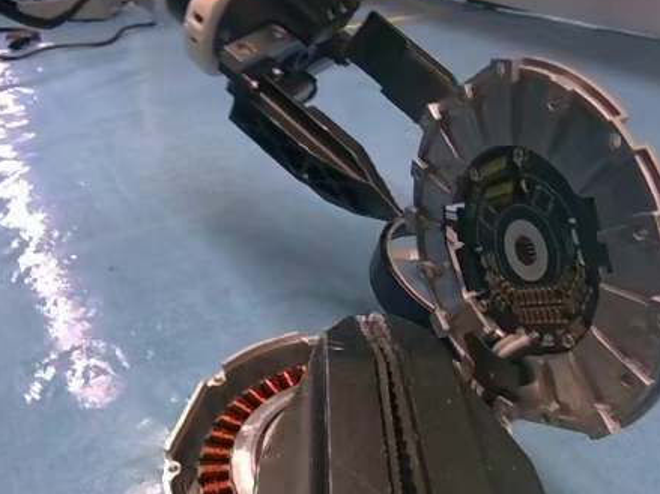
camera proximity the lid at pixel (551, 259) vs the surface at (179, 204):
The lid at pixel (551, 259)
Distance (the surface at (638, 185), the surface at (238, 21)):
7 inches
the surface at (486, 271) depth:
6 inches
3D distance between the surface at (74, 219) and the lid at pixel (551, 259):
11 inches
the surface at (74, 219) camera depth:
13 inches
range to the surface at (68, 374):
9 inches
